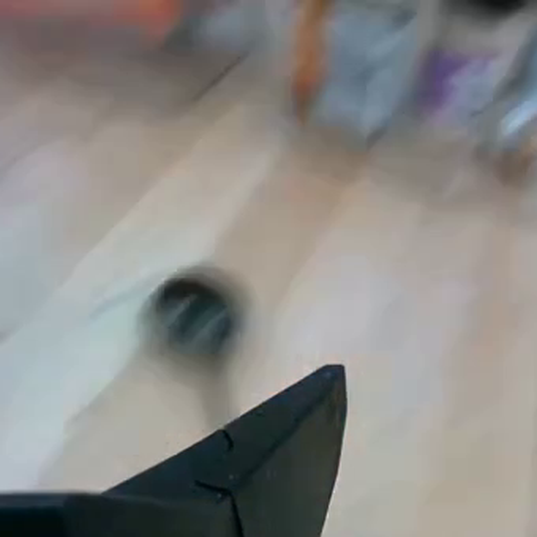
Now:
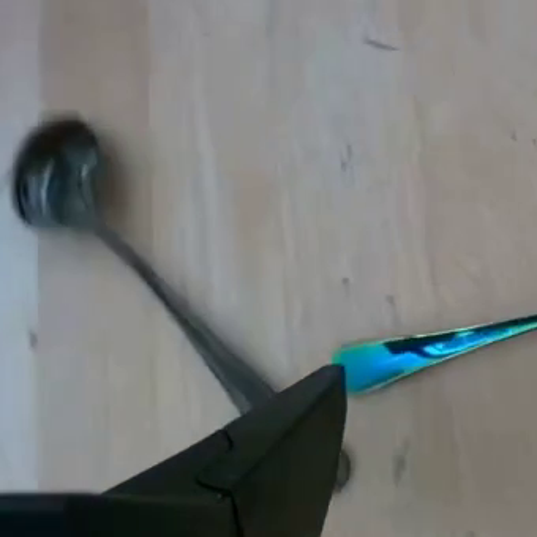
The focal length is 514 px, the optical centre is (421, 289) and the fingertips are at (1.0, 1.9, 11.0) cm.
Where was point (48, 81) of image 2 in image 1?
[230, 242]
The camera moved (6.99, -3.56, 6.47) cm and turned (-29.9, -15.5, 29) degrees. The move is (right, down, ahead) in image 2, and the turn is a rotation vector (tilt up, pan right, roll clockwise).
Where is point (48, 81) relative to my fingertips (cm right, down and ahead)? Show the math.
Same point in image 1: (230, 242)
Lens distortion: small
With the camera's turn undone = (230, 242) rotated by (29.9, 15.5, -29) degrees = (288, 37)
Parallax in x = 288 − 48 = 240 px
Pixels from centre = 288 − 421 = -133 px
Depth = (focal length × move right − pixels from centre × move ahead) / parallax = (514 × 6.99 − (-133) × 6.47) / 240 = (3592.86 − (-860.51)) / 240 = 4453.37 / 240 = 18.6 cm
Right of the camera ≈ -13.7 cm
Down from the camera ≈ -7.6 cm
Offset = (right, down, depth) − fingertips = (-13.7, -7.6, 18.6) − (1.0, 1.9, 11.0) = (-14.7, -9.5, 7.6) cm
Is that point where the fingertips would close? no
